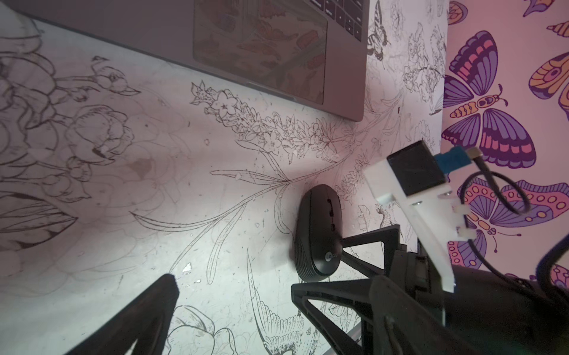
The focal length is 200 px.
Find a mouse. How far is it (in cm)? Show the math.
Position in the image: (318, 234)
Endpoints: (293, 233), (340, 232)
Size in the image = √((340 − 293)² + (233 − 232)²) = 47 px
Real size ≈ 5.0 cm
Distance from the camera = focal length × real size / size in the image = 200 × 5.0 / 47 = 21.3 cm
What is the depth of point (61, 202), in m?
0.108
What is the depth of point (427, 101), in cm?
44.2
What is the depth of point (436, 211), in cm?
13.7
